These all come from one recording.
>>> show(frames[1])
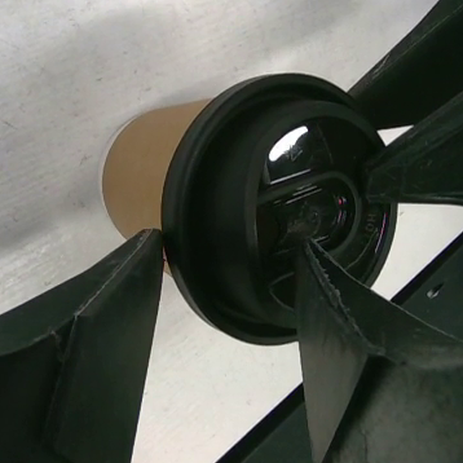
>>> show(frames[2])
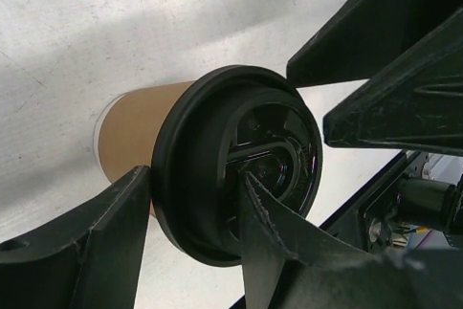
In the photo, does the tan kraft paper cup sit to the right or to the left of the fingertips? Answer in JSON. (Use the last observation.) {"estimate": "left"}
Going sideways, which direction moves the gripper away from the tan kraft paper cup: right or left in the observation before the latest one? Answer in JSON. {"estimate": "right"}
